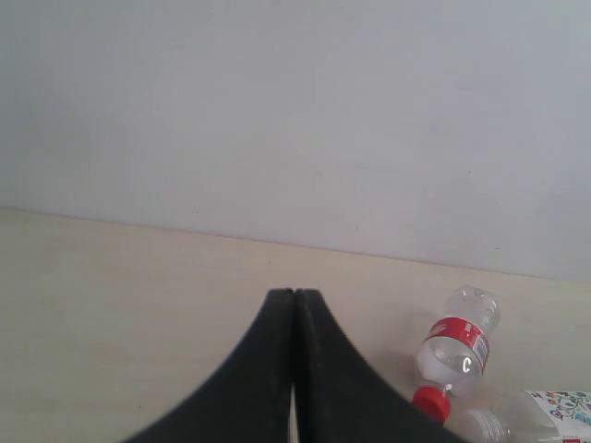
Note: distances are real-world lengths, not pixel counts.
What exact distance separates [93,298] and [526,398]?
443 millimetres

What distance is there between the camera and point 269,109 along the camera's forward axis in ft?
2.00

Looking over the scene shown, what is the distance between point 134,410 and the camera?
373mm

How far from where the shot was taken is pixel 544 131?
0.65 m

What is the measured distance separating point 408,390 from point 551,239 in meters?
0.43

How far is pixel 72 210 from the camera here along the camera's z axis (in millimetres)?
667

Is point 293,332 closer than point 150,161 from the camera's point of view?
Yes

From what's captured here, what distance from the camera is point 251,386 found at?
0.07m

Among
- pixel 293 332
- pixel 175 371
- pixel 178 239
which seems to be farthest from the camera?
pixel 178 239

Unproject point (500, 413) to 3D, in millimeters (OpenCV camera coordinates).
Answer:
(192, 197, 427)

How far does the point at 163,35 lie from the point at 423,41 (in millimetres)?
325

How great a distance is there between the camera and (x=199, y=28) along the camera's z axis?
1.838ft

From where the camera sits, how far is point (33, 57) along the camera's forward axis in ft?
1.86

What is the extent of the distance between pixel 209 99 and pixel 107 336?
0.32 m

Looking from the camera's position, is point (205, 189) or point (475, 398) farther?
point (205, 189)

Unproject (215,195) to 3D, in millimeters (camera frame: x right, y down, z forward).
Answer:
(-115, -9, 666)

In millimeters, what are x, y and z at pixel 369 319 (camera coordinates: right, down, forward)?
(93, 145, 556)

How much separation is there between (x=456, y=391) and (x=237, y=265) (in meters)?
0.33

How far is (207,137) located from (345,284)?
11.01 inches

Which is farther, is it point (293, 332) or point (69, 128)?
point (69, 128)

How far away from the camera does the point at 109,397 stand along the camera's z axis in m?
0.38

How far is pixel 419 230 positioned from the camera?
71.0cm

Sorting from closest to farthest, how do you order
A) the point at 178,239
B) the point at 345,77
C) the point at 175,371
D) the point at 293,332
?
the point at 293,332, the point at 175,371, the point at 345,77, the point at 178,239
